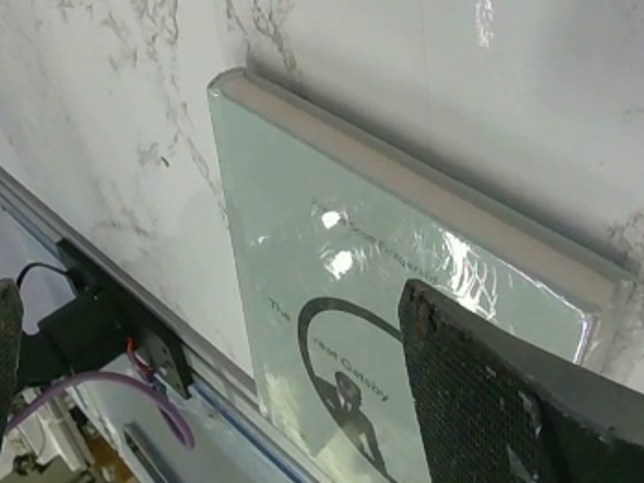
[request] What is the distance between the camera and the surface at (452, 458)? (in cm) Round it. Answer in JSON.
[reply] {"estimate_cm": 12}
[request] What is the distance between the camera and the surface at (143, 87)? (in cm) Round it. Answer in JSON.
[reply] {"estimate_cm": 35}
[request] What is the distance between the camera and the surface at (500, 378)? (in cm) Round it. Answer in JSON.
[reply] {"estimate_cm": 10}
